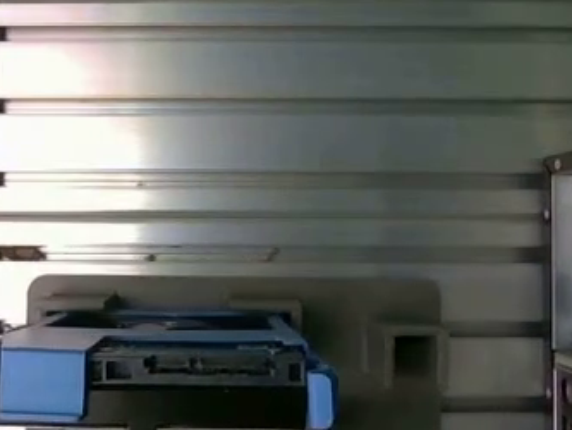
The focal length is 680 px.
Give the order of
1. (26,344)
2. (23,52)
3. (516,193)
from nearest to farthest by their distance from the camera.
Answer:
1. (26,344)
2. (23,52)
3. (516,193)

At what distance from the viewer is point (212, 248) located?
36.3 centimetres

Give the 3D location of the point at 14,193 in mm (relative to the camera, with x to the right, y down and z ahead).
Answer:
(-147, -12, 354)

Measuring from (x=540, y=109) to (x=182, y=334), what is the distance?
0.802 ft

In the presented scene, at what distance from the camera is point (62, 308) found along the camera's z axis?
1.047 feet

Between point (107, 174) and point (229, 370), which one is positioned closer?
point (229, 370)

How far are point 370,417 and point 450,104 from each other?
0.172 meters

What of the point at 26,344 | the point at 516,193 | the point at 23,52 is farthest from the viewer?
the point at 516,193

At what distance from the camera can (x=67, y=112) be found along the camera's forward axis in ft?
1.175

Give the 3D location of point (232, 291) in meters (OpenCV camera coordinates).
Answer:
(-0.029, 0.040, 0.360)

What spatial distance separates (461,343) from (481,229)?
0.201 feet

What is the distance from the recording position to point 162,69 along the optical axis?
0.364 metres

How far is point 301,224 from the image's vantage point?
0.368 meters

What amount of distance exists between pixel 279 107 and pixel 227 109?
0.091 ft

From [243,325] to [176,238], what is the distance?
0.086 metres

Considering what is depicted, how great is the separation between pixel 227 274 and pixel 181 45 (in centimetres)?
12.6

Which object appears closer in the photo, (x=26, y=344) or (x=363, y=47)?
(x=26, y=344)

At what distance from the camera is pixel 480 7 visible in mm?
381

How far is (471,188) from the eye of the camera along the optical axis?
0.377m

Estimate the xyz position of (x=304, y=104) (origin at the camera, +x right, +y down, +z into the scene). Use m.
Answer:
(0.009, -0.060, 0.370)

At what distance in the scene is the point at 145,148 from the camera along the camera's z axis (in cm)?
36.1

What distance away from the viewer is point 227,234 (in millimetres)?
364
